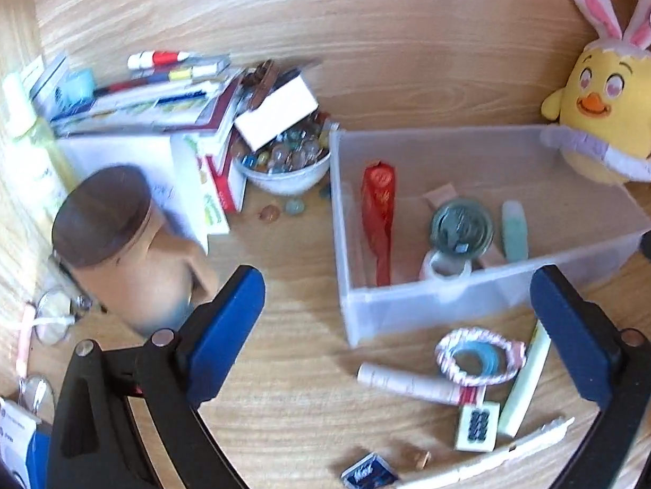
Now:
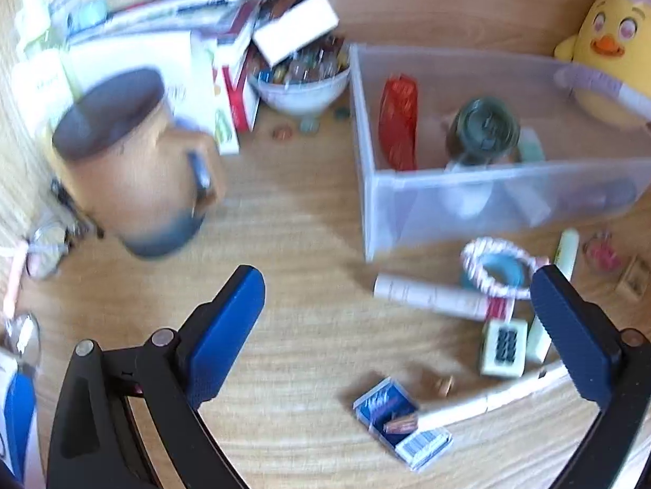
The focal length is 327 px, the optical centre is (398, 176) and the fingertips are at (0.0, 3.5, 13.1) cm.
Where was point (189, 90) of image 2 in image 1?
[175, 187]
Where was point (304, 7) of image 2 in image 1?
[282, 93]
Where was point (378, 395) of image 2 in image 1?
[363, 467]
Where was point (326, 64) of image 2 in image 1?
[307, 149]
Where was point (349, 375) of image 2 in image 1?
[337, 449]
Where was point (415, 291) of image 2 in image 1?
[395, 379]
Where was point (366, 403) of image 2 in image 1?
[352, 474]
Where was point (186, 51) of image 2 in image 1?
[167, 155]
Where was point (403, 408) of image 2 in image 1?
[384, 478]
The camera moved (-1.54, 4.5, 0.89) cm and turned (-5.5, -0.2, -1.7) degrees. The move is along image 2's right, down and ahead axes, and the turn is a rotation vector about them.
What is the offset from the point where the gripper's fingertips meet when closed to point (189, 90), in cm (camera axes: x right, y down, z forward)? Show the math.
In image 1: (175, 187)
Lens distortion: too large to triangulate
Depth ~ 18.7 cm
Right of the camera ~ -14.5 cm
Down from the camera ~ -6.0 cm
From the fingertips = (right, down, depth) - fingertips = (-14.5, -6.0, 18.7) - (0.0, 3.5, 13.1) = (-14.5, -9.5, 5.6) cm
Would the fingertips close on that exact spot? no
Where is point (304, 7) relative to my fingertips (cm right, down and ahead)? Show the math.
In image 1: (282, 93)
Lens distortion: too large to triangulate
Depth ~ 24.7 cm
Right of the camera ~ -8.1 cm
Down from the camera ~ -14.6 cm
From the fingertips = (right, down, depth) - fingertips = (-8.1, -14.6, 24.7) - (0.0, 3.5, 13.1) = (-8.1, -18.1, 11.6) cm
Would the fingertips close on that exact spot? no
